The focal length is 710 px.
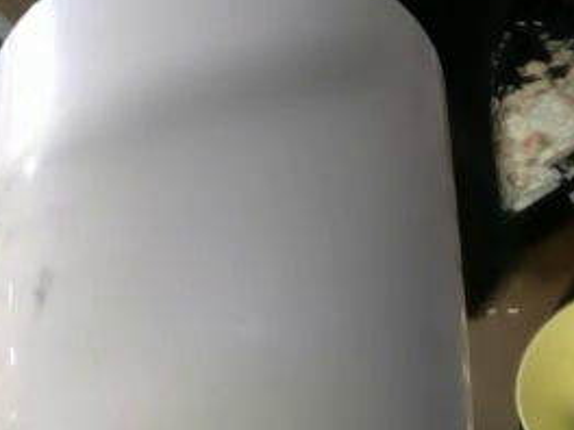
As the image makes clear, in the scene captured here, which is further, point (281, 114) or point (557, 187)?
point (557, 187)

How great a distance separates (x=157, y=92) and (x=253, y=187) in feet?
0.05

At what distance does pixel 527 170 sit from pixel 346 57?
0.50 metres

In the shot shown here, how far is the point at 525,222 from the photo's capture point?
1.676 ft

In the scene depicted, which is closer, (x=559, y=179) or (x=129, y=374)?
(x=129, y=374)

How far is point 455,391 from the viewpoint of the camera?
3.15 inches

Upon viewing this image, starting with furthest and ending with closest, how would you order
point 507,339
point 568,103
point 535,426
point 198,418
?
point 568,103, point 507,339, point 535,426, point 198,418

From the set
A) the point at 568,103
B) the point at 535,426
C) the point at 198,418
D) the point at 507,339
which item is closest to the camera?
the point at 198,418

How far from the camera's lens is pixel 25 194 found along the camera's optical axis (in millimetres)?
78

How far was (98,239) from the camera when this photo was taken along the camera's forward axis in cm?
7.2

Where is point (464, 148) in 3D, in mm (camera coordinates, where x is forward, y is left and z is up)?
(127, -30, 11)

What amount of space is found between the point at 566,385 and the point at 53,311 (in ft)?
1.30

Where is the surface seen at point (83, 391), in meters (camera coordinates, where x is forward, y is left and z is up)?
(0.067, 0.020, -0.017)

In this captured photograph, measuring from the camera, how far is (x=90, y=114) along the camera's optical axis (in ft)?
0.26

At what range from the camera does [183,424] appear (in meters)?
0.07

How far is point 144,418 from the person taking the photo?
6.5 cm

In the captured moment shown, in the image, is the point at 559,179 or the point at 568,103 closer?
the point at 559,179

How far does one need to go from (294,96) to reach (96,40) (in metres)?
0.02

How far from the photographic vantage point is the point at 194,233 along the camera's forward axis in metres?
0.07

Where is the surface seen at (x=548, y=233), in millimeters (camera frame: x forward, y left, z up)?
(517, -184, -14)

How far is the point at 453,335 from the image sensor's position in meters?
0.08

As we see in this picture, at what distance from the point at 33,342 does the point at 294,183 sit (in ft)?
0.10
